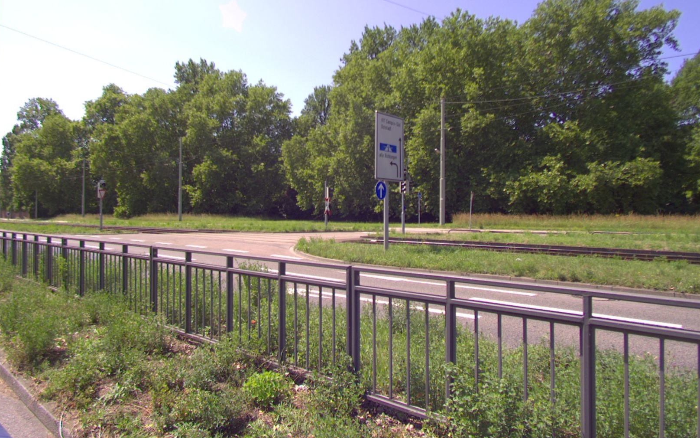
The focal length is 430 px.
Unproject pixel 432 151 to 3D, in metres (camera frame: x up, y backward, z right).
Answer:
(6.54, -43.53, 8.14)

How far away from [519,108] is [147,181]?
167ft

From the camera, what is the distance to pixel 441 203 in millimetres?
43331

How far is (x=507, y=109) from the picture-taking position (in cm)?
4986

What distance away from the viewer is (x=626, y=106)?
42.0 metres

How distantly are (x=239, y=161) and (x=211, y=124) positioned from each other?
476 inches

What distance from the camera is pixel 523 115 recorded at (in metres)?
44.0

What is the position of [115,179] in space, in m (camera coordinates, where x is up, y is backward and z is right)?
(5.78, -63.89, -35.91)

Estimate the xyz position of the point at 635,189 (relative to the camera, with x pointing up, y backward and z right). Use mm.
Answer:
(2758, -42976, 27075)

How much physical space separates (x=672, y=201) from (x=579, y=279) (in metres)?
39.1

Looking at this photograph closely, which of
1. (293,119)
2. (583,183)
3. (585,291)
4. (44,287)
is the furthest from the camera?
(293,119)

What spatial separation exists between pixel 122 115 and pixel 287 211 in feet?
108

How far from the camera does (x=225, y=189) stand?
215 feet

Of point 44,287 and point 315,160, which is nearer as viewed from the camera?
point 44,287

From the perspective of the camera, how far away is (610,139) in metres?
41.8

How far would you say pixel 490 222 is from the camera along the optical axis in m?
34.9

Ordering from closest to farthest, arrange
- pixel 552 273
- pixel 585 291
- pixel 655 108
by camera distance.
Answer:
1. pixel 585 291
2. pixel 552 273
3. pixel 655 108

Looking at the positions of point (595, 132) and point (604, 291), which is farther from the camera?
point (595, 132)

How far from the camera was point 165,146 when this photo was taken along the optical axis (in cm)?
6514

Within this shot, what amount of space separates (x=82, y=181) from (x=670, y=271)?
77.4m

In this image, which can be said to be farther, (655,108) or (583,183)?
(655,108)

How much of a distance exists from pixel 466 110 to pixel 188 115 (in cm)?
4378

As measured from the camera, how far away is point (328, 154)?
191ft
